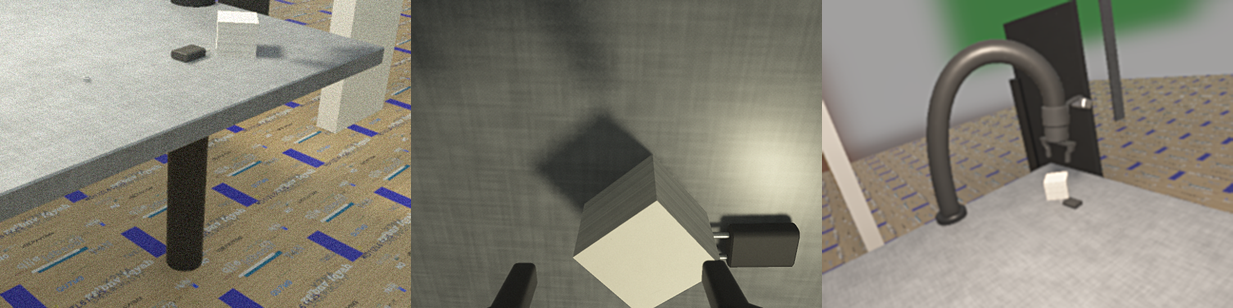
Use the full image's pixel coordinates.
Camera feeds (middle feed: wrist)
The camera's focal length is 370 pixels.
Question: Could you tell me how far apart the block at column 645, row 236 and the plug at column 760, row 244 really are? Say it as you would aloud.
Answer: Nine centimetres

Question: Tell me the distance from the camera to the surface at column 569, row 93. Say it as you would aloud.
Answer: Twenty-two centimetres

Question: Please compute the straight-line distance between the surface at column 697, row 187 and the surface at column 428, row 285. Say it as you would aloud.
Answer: Twenty-three centimetres

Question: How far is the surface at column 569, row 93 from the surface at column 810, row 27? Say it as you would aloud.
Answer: Fourteen centimetres

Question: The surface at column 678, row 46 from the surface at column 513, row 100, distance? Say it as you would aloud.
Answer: Ten centimetres

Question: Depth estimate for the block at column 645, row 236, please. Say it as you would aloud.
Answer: Twenty centimetres

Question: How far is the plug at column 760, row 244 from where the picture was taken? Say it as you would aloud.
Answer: Twenty-four centimetres

